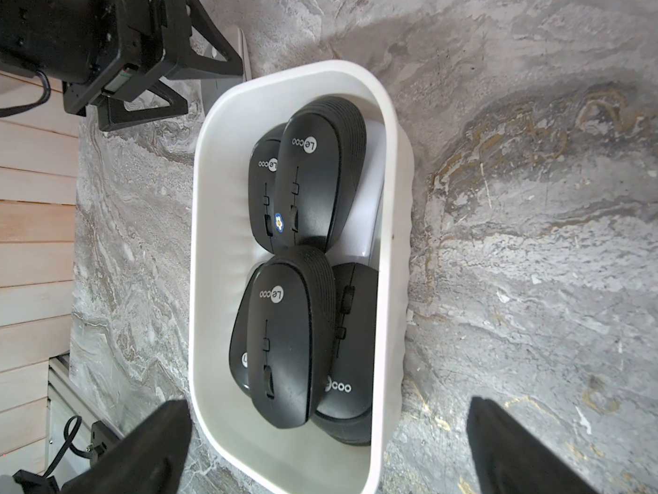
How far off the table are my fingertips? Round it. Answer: Roughly 13 cm
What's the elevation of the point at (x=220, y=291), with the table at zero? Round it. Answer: Roughly 5 cm
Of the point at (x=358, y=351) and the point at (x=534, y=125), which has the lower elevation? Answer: The point at (x=534, y=125)
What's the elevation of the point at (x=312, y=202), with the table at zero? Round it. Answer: Roughly 5 cm
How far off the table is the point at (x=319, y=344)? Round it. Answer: Roughly 7 cm
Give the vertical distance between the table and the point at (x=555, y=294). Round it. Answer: Roughly 0 cm
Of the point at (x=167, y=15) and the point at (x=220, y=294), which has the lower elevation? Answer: The point at (x=220, y=294)
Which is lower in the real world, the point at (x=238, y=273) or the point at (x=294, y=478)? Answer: The point at (x=238, y=273)
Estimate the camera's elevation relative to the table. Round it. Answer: Roughly 21 cm
